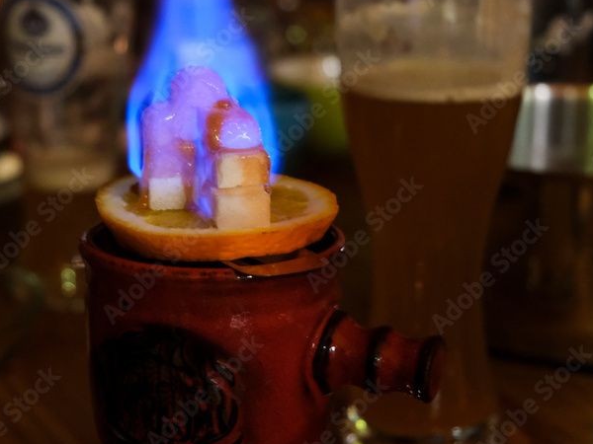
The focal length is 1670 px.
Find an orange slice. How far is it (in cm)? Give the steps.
Position in the image: (209, 241)
Edges: (108, 227), (331, 221)
Apparent size = sqrt((331 - 108)**2 + (227 - 221)**2) = 223 px
Actual size ~ 7.2 cm
Distance = focal length * actual size / apparent size = 1670 * 7.2 / 223 = 53.9 cm
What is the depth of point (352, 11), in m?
0.730
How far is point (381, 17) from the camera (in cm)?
72.1
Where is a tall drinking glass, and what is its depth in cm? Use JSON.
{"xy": [431, 154], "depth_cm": 71.0}
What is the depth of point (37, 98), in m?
0.904
